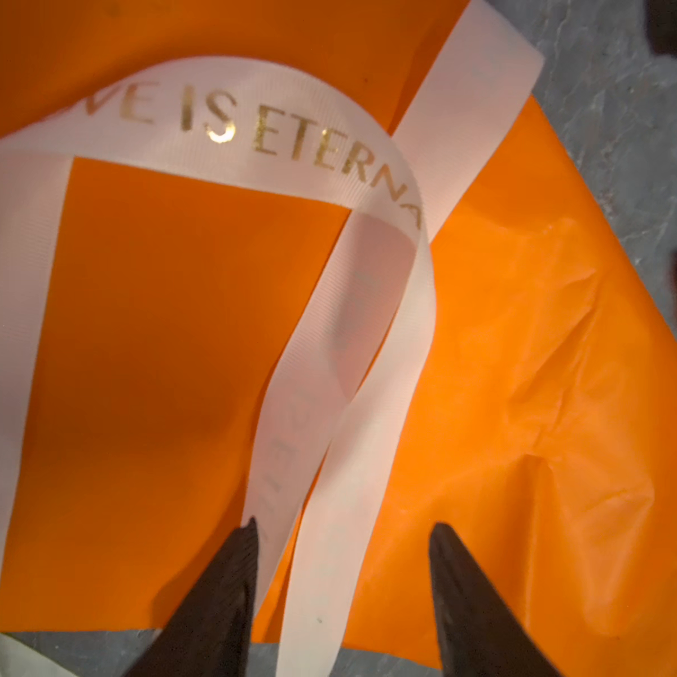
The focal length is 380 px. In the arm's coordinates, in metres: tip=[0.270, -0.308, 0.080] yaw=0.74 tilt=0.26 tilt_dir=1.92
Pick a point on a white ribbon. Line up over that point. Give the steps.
White ribbon: pixel (194, 118)
Spot straight below the gripper: (321, 483)
Error right in the image ≈ -0.029 m
Error up in the image ≈ 0.096 m
Image right, in the arm's axes = (cos(yaw), sin(yaw)) = (cos(0.74), sin(0.74)) = (0.738, 0.674)
Image up, in the arm's axes = (-sin(yaw), cos(yaw)) = (-0.674, 0.738)
Move = error right × image right + error up × image up = -0.029 × (0.738, 0.674) + 0.096 × (-0.674, 0.738) = (-0.086, 0.051) m
New position = tip + move = (0.270, -0.308) + (-0.086, 0.051) = (0.184, -0.257) m
Length of the move = √((-0.086)² + 0.051²) = 0.100 m
Already lined up (within 0.02 m)? 0.100 ≥ 0.02, so no
